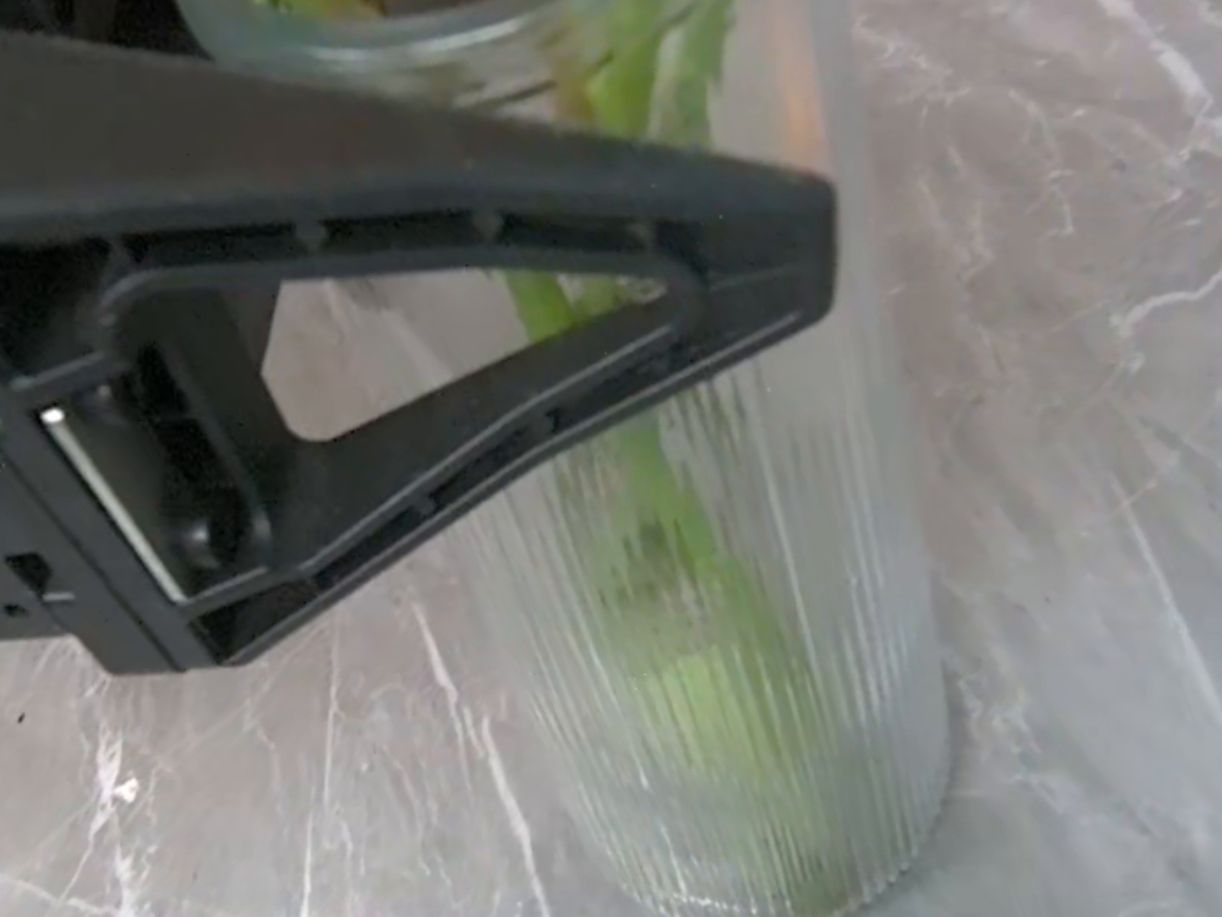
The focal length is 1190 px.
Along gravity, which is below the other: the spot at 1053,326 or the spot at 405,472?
The spot at 1053,326

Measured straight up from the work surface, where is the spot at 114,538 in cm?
18 cm

